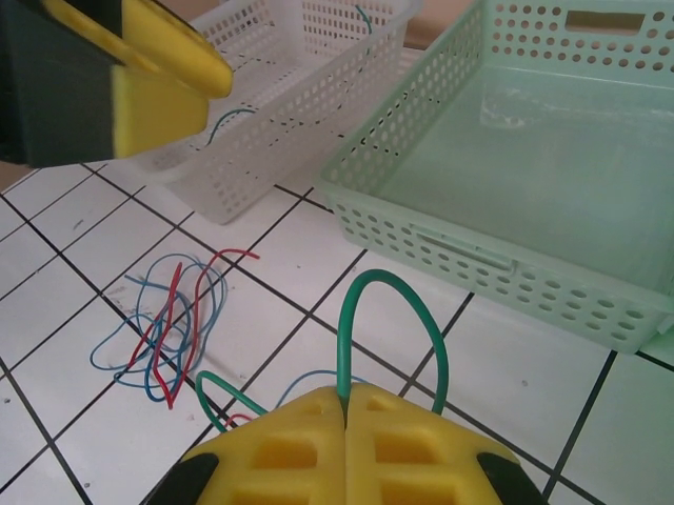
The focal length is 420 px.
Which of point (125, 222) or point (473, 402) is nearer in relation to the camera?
point (473, 402)

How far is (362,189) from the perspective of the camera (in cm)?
37.9

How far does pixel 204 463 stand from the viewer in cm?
6.2

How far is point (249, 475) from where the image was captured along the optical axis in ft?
0.196

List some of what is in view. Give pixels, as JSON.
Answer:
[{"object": "green cable", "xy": [392, 278]}]

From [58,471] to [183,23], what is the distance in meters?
0.320

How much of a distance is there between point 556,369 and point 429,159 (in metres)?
0.235

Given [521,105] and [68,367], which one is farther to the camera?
[521,105]

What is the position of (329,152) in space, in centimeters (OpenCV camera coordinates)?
(-0.9, -11.8, 46.9)

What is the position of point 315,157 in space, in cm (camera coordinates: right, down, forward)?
(-2.4, -11.2, 46.8)

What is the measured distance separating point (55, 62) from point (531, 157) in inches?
15.05

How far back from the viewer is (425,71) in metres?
0.402

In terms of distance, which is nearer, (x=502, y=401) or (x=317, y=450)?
(x=317, y=450)

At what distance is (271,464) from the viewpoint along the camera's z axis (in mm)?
72

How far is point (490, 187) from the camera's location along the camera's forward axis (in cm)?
38.3

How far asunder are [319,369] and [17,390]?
0.885ft

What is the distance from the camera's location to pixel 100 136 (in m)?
0.152

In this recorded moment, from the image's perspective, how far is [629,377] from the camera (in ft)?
0.861
